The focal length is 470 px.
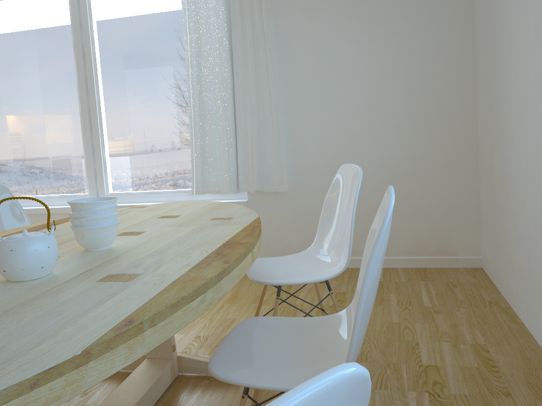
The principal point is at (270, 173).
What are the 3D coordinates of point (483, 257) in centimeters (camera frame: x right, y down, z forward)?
(149, 59, 329)

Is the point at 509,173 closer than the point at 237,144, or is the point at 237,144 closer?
the point at 509,173

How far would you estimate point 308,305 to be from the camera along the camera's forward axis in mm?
2843

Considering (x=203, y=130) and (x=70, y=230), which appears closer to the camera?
(x=70, y=230)

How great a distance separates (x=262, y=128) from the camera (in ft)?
11.6

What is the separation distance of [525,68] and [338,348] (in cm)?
165

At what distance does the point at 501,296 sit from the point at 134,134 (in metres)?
2.98

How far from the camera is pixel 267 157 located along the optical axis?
3.54m

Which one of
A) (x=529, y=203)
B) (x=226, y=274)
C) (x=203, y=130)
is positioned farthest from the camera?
(x=203, y=130)

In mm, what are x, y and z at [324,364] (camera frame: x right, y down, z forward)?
(139, 493, 1208)

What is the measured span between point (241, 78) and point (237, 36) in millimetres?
311

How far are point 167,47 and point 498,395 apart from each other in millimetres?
3250

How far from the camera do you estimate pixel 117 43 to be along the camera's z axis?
12.8 feet

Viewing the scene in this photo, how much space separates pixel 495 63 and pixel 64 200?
354 cm

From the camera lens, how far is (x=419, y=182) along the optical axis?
11.1 ft

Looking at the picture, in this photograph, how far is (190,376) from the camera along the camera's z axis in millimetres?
2090

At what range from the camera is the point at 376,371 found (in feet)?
6.64

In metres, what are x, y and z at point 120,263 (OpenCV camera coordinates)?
(-0.41, 0.25, 1.29)

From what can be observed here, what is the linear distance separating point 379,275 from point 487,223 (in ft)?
7.60

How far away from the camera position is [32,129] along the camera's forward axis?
4170 mm

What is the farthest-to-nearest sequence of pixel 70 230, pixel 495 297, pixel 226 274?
pixel 495 297
pixel 70 230
pixel 226 274

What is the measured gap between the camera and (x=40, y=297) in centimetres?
104

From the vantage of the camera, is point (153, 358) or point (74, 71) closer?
point (153, 358)
